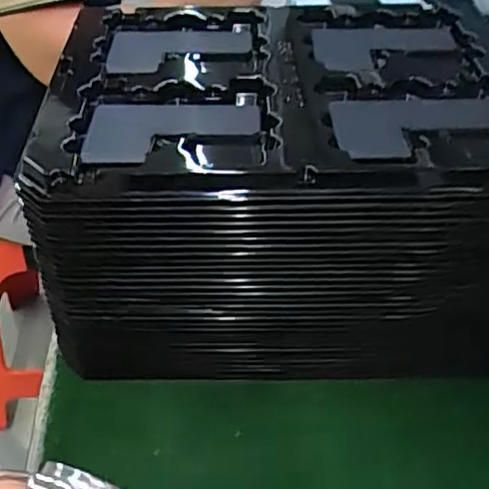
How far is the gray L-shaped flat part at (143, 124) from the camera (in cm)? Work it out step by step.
Edges: (86, 131), (259, 131)
Real span ≈ 9.7 cm
Span in pixels = 259 - 86 = 173 px
Focal length ≈ 630 px
Distance from the camera = focal length * real span / span in pixels = 630 * 9.7 / 173 = 35.3 cm
